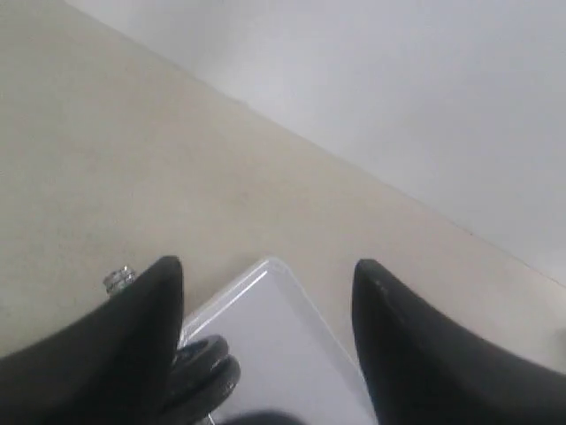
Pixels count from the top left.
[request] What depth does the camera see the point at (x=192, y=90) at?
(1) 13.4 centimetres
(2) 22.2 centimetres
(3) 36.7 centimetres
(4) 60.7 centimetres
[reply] 4
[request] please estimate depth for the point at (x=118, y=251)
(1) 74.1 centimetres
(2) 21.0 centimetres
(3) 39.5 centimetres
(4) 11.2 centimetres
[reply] 3
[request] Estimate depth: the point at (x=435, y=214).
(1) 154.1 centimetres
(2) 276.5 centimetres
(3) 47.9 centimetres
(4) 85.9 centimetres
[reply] 4
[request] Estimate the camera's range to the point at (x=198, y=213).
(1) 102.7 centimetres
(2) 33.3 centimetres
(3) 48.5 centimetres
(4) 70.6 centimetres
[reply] 3
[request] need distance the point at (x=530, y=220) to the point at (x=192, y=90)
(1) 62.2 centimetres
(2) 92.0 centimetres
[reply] 1
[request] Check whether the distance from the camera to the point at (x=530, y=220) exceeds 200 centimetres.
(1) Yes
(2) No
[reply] 2
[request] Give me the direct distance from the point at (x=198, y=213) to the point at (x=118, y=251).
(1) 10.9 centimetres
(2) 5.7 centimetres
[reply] 1
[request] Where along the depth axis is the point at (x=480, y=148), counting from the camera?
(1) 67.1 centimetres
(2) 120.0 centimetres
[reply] 1
